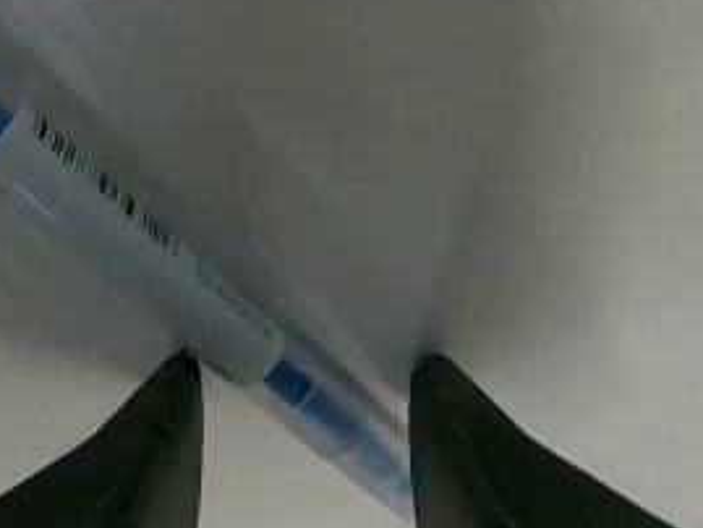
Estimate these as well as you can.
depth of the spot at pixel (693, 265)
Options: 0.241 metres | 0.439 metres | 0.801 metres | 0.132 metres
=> 0.132 metres
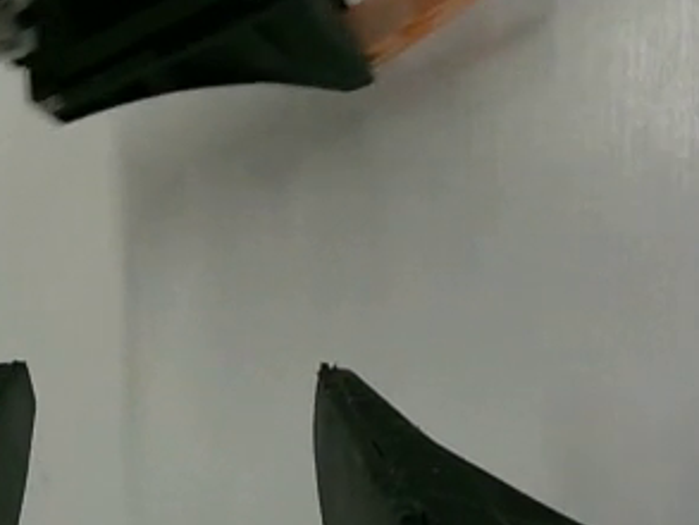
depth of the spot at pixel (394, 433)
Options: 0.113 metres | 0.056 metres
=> 0.113 metres
